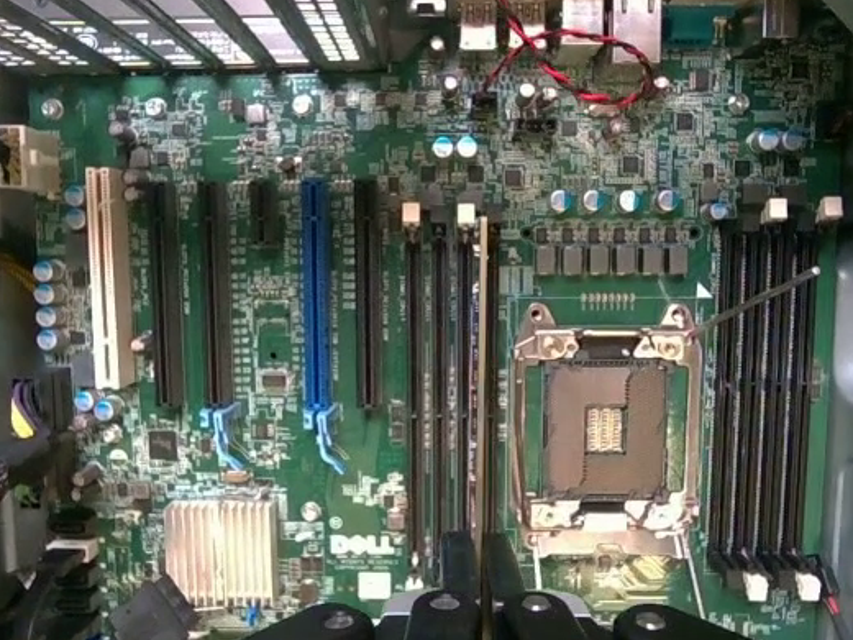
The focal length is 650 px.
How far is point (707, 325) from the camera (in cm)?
24.3
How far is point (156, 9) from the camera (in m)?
0.19
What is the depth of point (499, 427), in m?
0.26
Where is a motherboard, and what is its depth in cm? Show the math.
Pixel: (363, 315)
Opposite edges: (48, 358), (830, 342)
Size in the image = sqrt((830 - 48)^2 + (358 - 342)^2) = 782 px
Actual size: about 31.9 cm
Depth = focal length * actual size / size in the image = 650 * 31.9 / 782 = 26.5 cm
